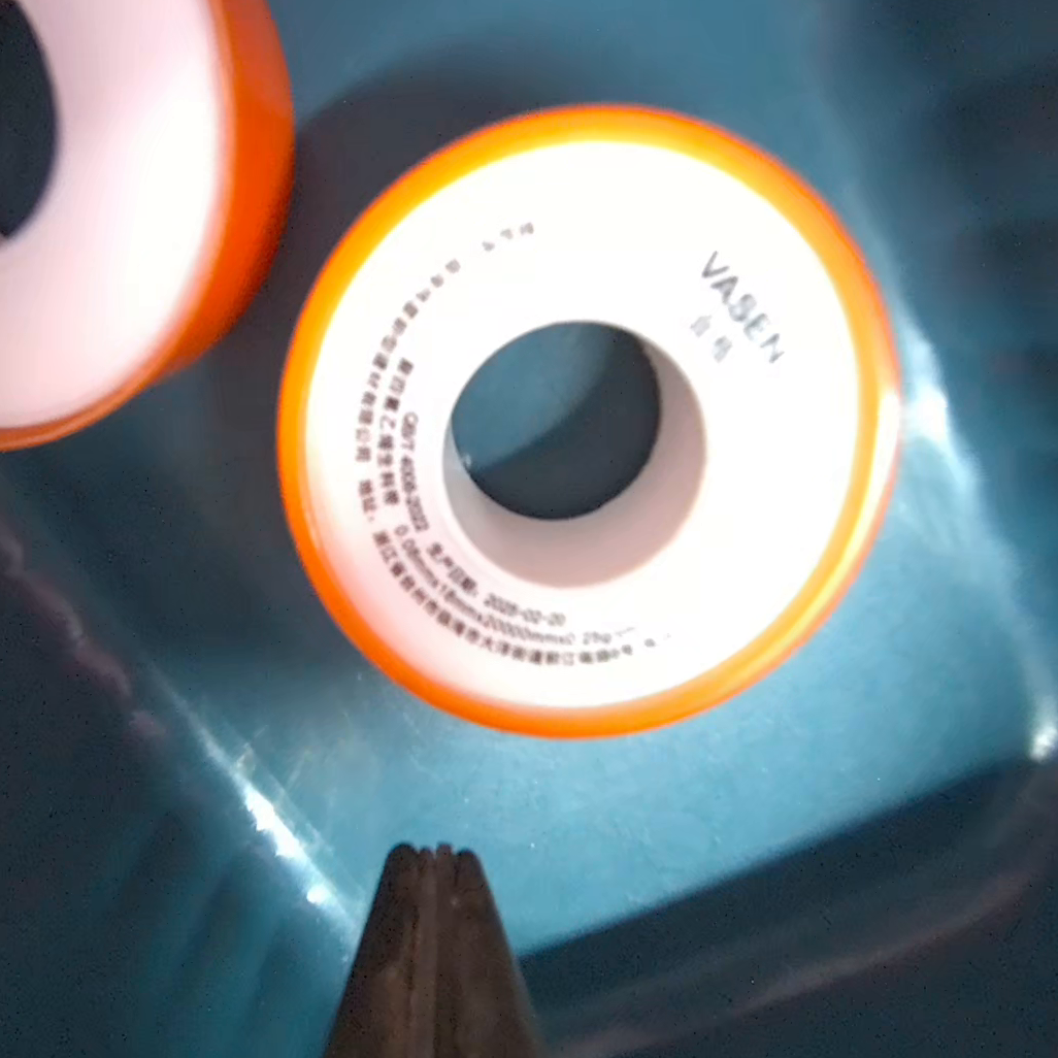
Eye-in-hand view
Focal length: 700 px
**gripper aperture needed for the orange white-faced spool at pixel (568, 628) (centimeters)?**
6.9

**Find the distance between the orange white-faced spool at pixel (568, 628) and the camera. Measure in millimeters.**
86

